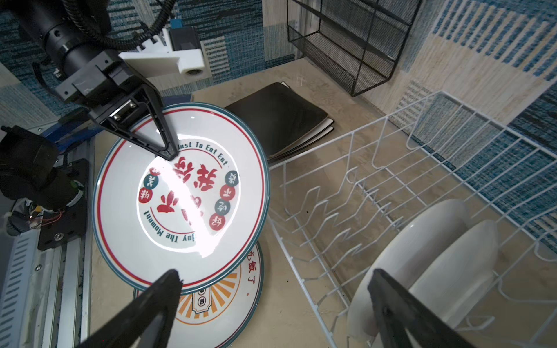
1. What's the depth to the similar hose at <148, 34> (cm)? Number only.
22.4
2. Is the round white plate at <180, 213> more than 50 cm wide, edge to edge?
No.
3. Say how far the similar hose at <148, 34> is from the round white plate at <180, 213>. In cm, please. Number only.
19.6
